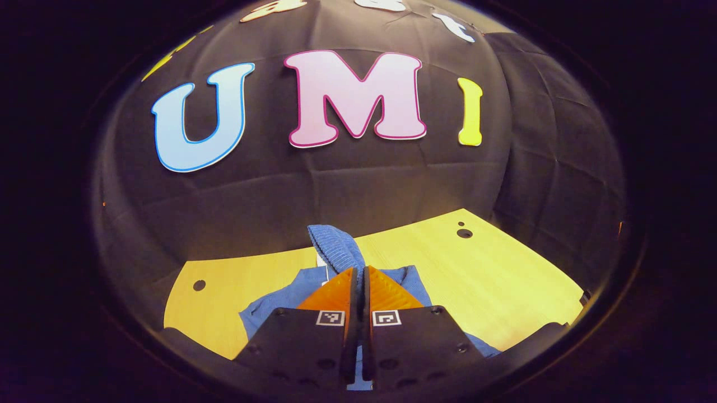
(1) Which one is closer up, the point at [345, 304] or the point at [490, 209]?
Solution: the point at [345, 304]
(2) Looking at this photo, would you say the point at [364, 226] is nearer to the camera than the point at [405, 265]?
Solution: no
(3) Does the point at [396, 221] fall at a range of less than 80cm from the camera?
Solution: yes
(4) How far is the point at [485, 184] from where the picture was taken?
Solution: 61.9cm
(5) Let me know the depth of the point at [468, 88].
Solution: 39.3cm
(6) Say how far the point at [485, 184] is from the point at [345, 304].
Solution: 78.1cm
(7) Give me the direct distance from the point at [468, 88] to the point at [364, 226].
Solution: 65.2cm
